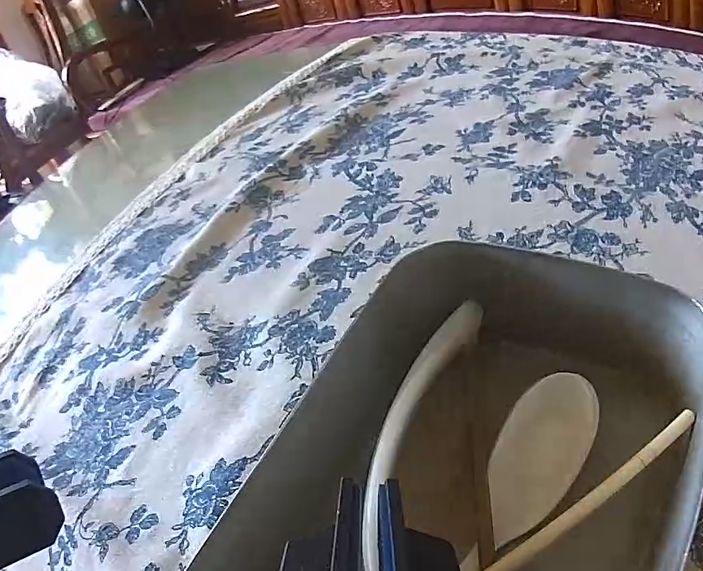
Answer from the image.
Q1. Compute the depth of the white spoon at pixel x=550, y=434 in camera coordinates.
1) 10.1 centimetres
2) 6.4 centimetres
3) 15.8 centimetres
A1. 3)

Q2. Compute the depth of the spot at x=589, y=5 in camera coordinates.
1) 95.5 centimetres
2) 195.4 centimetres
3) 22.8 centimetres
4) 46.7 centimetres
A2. 1)

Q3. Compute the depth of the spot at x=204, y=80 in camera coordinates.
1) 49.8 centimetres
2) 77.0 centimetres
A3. 2)

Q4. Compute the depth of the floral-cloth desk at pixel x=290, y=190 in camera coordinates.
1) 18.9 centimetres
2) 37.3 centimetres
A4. 2)

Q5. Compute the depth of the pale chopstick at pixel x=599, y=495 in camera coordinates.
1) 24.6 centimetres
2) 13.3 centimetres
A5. 2)

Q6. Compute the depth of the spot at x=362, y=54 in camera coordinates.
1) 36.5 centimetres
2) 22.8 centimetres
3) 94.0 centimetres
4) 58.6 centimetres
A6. 4)

